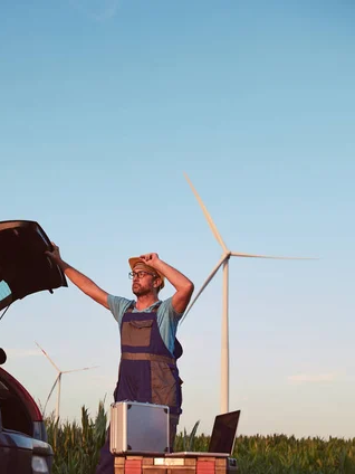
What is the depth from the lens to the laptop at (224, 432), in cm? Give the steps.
Edges: (228, 412), (219, 453)
Real size across the line of sight ≈ 26.2 cm
Apparent size = √((228 - 219)² + (453 - 412)²) = 42 px
Focal length ≈ 780 px
Distance from the camera = focal length × real size / apparent size = 780 × 26.2 / 42 = 486.6 cm
